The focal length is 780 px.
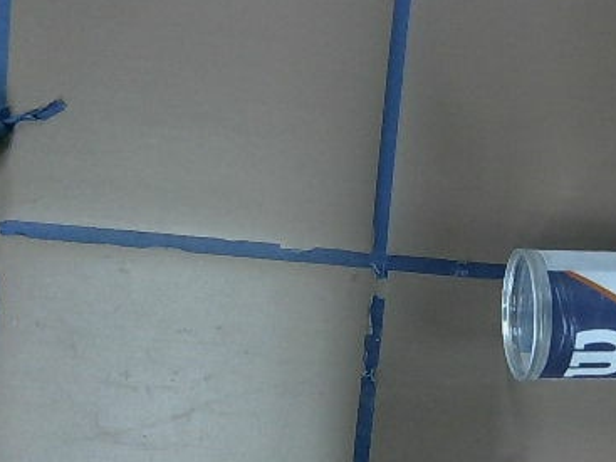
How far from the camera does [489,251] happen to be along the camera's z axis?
0.483m

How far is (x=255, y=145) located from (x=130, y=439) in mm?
202

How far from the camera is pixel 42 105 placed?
1.589 ft

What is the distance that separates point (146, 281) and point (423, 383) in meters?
0.186

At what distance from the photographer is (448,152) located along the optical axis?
1.576 ft

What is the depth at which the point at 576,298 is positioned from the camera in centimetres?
41.2

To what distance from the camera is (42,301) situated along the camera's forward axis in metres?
0.490

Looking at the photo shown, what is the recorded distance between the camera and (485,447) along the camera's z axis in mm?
489

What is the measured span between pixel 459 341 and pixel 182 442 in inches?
7.36

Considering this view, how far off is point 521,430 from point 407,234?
5.78 inches

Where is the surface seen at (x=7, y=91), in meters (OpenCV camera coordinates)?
(-0.182, -0.084, 0.484)

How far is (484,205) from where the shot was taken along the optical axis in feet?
1.580

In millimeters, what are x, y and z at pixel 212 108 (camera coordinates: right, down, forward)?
(-58, -75, 482)

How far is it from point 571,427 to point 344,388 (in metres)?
0.148

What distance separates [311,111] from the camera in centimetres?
48.1

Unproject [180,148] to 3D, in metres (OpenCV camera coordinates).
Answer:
(-0.078, -0.050, 0.484)

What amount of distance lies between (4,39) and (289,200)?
19.7 cm

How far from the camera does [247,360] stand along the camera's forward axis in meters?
0.490
